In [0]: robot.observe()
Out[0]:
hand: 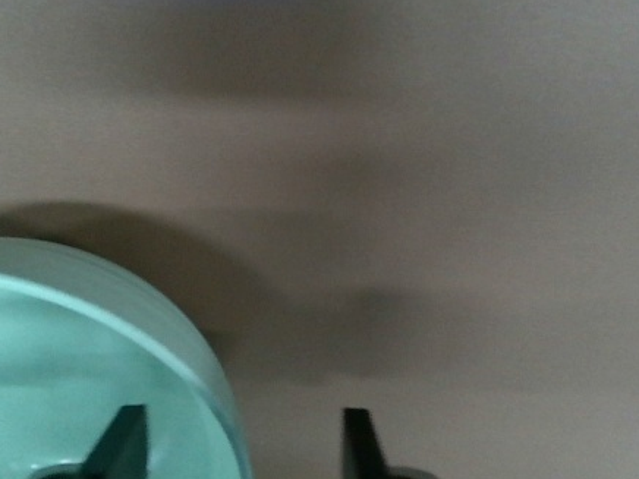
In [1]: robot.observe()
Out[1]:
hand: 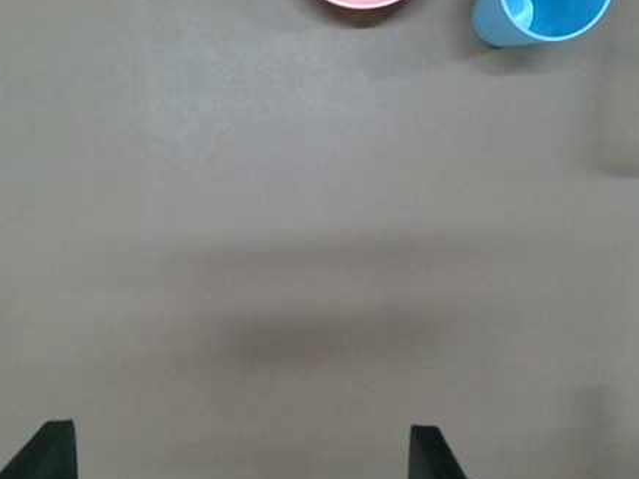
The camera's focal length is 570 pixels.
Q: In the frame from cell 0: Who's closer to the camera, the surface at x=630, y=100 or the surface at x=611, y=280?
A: The surface at x=630, y=100
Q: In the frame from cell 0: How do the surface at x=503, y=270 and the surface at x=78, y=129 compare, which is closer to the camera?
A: The surface at x=78, y=129
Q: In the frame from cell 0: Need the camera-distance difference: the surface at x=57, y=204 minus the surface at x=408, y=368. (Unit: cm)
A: -4cm
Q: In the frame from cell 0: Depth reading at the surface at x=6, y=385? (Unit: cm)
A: 18cm
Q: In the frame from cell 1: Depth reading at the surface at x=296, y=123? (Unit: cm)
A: 52cm
